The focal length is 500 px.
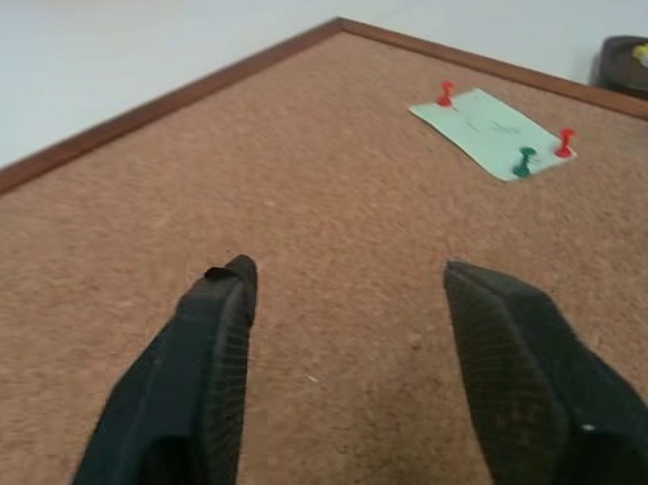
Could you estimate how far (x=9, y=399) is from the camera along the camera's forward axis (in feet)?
0.465

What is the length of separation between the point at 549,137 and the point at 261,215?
150 mm

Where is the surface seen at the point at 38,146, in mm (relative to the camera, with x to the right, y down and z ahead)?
(-152, -52, 260)

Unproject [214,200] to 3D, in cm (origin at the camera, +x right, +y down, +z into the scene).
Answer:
(-4.6, -1.8, 21.0)

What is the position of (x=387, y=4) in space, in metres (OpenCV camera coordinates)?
(0.055, -0.207, 0.430)

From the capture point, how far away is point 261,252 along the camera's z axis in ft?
0.614

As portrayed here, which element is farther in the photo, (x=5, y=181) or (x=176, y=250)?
(x=5, y=181)

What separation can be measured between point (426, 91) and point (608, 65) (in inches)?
4.88

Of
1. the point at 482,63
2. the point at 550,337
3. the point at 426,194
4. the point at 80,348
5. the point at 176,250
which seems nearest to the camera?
the point at 550,337

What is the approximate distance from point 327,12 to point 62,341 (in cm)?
35.6

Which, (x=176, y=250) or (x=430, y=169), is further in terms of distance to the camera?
(x=430, y=169)

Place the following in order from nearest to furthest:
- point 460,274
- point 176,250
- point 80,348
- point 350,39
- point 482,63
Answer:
point 460,274
point 80,348
point 176,250
point 482,63
point 350,39

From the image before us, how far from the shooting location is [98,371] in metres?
0.149

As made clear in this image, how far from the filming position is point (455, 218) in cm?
20.3

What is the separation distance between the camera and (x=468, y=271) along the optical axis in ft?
0.351

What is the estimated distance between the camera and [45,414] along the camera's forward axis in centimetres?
13.9

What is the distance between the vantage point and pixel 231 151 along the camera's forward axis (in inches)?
9.37

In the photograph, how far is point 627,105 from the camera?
270mm

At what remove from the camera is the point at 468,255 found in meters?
0.187

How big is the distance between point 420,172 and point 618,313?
0.318 ft

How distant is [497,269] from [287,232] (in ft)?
0.261

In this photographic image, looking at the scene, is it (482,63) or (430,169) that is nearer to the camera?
(430,169)

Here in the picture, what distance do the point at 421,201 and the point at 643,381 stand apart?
0.328ft
